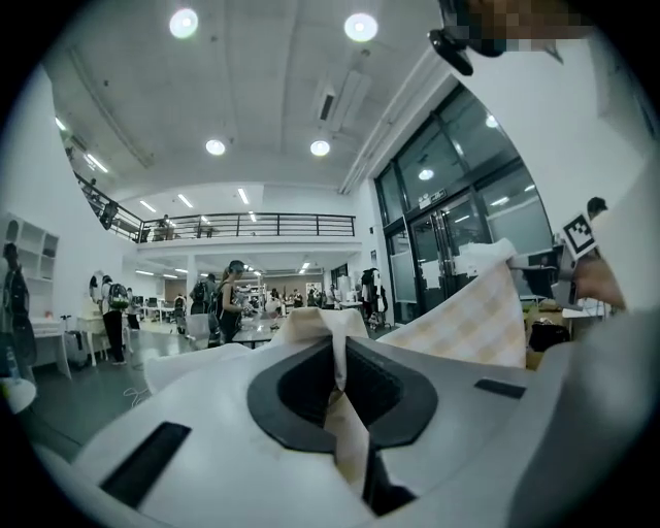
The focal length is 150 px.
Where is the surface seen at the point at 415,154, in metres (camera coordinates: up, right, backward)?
(2.552, 1.922, -2.982)

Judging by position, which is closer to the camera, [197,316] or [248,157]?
[197,316]

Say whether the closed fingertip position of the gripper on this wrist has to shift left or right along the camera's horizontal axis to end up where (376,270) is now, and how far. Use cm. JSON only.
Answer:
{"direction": "right", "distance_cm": 110.8}

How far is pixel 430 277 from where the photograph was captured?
2.859m

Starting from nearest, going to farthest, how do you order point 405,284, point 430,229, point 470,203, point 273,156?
1. point 470,203
2. point 430,229
3. point 405,284
4. point 273,156

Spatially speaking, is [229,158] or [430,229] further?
[229,158]

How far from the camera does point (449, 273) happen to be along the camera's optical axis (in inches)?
96.51

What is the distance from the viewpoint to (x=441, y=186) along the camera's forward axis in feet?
8.133

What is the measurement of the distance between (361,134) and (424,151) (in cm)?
199.6

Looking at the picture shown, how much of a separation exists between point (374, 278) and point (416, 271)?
1.032m

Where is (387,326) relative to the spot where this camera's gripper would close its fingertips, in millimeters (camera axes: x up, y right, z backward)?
(-1612, 1384, -3631)

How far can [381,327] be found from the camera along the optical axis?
374.2 centimetres

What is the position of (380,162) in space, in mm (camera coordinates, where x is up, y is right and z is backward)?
(2748, 1279, -3752)

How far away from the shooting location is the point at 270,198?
473.1 centimetres

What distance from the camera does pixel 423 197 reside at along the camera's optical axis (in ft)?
9.144

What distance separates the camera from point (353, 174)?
4564mm

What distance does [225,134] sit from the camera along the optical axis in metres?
3.260

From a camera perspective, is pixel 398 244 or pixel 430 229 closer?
pixel 430 229

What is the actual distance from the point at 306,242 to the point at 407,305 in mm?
3281

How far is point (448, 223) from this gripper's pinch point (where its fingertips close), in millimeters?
3200

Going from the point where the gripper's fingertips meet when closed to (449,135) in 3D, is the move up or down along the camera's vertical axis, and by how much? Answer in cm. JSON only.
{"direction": "up", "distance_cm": 239.8}

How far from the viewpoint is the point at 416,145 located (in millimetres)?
2896

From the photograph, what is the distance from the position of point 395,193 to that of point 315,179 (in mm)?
2739

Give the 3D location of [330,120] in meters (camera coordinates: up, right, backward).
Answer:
(3.473, -0.071, -3.009)

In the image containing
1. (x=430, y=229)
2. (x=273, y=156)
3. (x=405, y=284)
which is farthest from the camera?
(x=273, y=156)

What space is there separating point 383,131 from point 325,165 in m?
2.614

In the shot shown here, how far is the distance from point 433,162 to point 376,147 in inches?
67.88
